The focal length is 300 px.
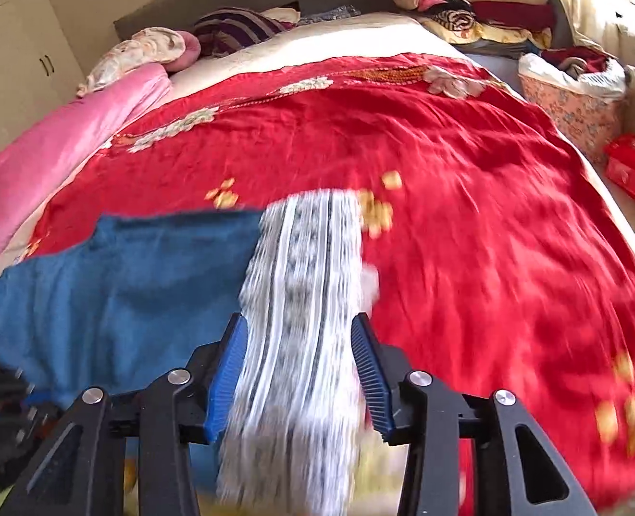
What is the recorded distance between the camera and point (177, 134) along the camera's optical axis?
1.471 feet

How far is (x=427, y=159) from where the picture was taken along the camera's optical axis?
0.809 feet

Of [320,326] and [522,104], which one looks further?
[522,104]

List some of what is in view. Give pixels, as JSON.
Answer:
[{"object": "lace hem", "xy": [302, 329]}]

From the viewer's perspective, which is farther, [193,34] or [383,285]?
[193,34]

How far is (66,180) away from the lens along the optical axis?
1.977 ft

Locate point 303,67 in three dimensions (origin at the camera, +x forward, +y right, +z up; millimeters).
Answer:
(564, -24, 427)

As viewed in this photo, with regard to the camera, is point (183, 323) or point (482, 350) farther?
point (183, 323)

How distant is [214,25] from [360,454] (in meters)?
1.828

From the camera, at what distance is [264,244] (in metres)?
0.212

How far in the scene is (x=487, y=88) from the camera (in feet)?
1.001

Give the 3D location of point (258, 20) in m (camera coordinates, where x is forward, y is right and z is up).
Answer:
(1.178, -0.286, 1.259)

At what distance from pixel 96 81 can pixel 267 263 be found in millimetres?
1351

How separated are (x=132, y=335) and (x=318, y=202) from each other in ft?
0.573

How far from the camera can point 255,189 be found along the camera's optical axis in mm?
287

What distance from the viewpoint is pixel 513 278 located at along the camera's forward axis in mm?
168

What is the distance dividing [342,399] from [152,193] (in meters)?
0.334

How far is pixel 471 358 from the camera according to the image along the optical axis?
14.5 centimetres
